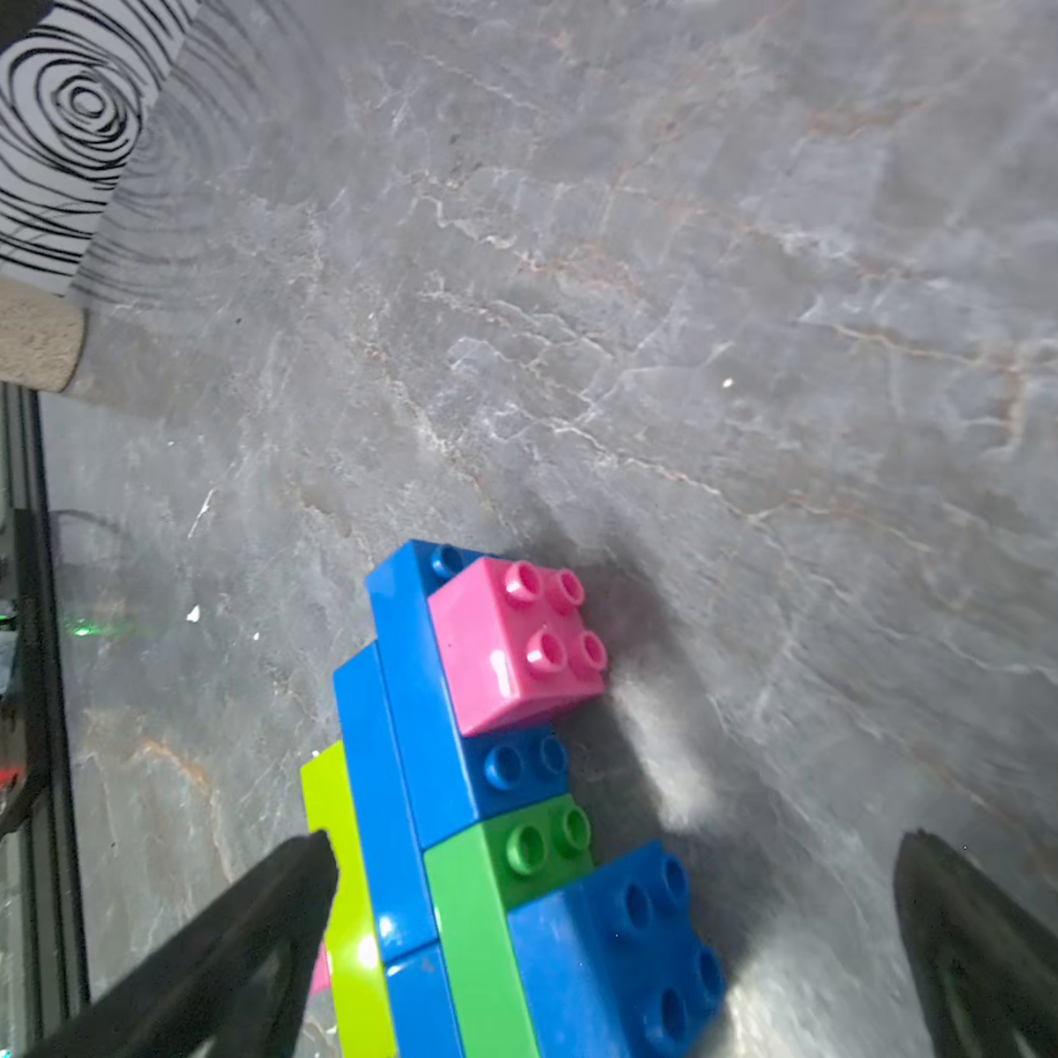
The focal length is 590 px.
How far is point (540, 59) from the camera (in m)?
0.20
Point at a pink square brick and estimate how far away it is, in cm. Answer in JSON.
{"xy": [523, 659], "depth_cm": 12.5}
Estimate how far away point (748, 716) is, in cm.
12.6
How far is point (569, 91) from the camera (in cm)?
18.8
